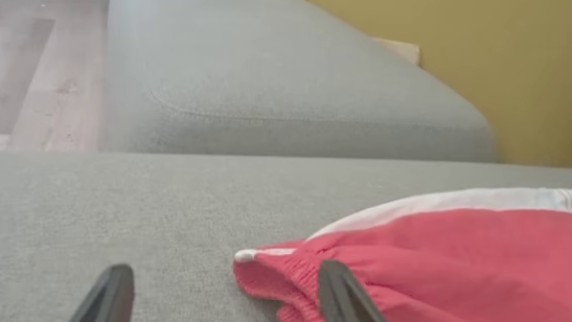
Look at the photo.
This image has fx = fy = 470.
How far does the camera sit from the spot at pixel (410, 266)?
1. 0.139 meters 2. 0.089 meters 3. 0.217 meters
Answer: 3.
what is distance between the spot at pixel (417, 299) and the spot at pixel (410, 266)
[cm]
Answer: 1.5 centimeters.
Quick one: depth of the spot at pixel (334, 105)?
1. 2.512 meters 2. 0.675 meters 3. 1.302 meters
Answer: 2.
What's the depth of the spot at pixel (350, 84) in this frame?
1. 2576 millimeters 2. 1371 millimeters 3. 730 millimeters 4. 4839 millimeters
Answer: 3.
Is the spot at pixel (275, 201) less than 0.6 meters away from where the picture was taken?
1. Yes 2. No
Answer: 1.
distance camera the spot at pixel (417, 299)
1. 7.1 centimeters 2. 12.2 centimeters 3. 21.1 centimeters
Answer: 3.
